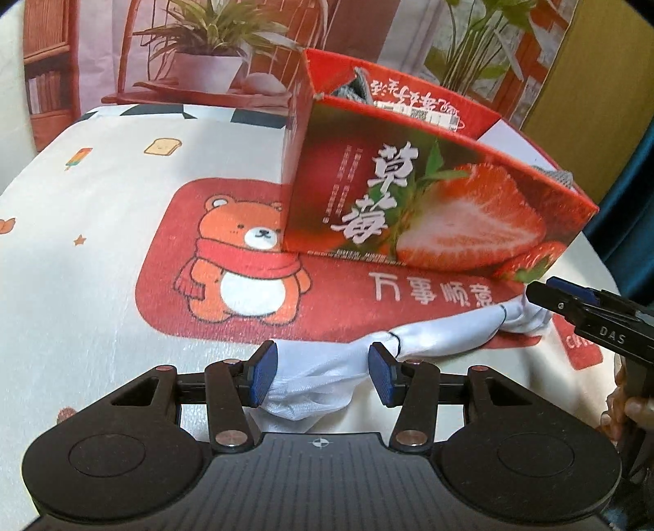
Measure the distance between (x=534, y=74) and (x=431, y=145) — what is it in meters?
0.627

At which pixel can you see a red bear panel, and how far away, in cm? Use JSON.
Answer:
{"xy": [245, 261], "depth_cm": 23.0}

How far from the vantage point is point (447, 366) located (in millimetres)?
210

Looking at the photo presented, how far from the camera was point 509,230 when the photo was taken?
0.235m

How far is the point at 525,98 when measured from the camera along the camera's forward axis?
50.6 centimetres

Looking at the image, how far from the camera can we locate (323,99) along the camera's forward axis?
15.1 centimetres

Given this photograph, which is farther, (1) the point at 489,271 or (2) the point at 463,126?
(2) the point at 463,126

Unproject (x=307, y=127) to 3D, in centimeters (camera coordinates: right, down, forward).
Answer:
(-0.8, -8.7, 16.4)

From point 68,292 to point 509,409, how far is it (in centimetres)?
25.9

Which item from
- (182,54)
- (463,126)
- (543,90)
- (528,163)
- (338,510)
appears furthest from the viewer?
(543,90)

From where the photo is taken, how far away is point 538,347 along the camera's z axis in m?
0.245

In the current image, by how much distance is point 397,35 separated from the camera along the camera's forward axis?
0.440m

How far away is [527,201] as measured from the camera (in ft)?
0.685

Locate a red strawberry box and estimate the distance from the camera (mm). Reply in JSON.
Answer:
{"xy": [429, 204], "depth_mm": 212}

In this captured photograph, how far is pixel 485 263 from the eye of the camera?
27.0 cm

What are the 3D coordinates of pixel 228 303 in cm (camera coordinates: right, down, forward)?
(-6.3, 1.9, 20.3)

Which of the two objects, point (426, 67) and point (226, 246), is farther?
point (426, 67)

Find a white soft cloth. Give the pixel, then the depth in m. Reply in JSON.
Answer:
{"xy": [429, 339], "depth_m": 0.193}

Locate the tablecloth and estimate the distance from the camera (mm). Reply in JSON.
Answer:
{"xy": [102, 244], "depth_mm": 202}

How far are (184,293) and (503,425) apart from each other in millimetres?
199

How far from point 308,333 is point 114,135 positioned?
37.1 cm
